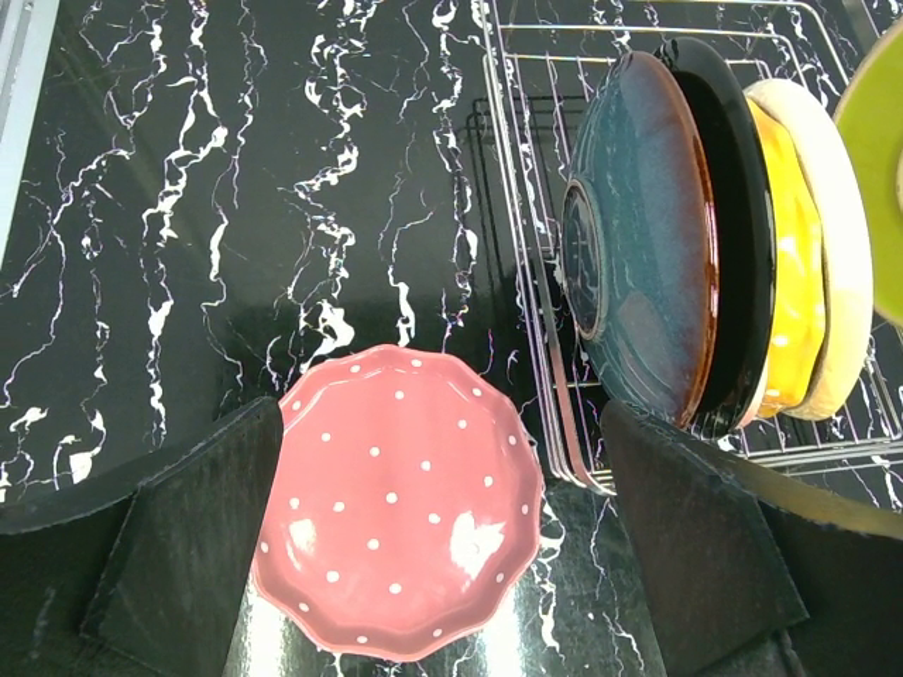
Operator: Please indicate whether the robot's gripper is to the left or right of the pink plate @ <400, 532> in the image.
1) right 2) left
Robot: 1) right
Operator: Which way must the yellow-green dotted plate @ <869, 109> move to reach the pink plate @ <400, 532>, left or right?
1) left 2) right
Robot: 1) left
Operator: In the photo, compared with the yellow-green dotted plate @ <869, 109>, is the pink plate @ <400, 532> down or up?
1) down 2) up
Robot: 1) down
